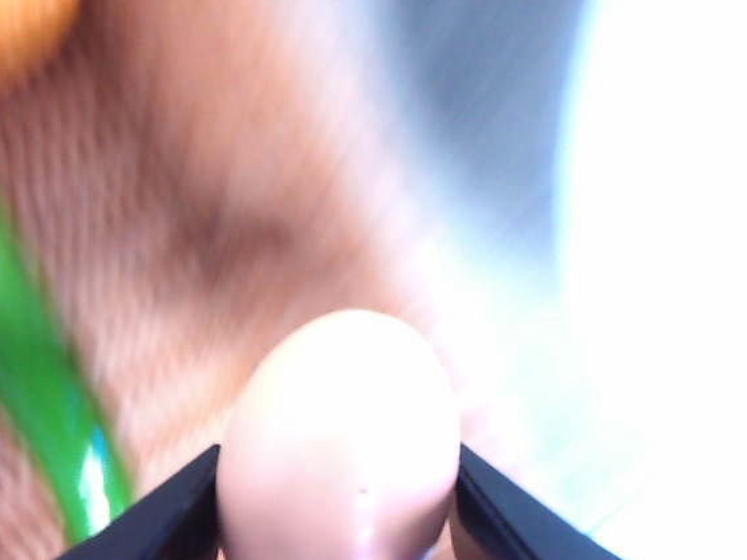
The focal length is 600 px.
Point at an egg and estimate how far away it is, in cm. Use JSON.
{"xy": [336, 466], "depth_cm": 8.9}
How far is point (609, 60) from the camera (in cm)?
26.9
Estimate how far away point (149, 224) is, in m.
0.200
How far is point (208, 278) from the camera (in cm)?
20.6
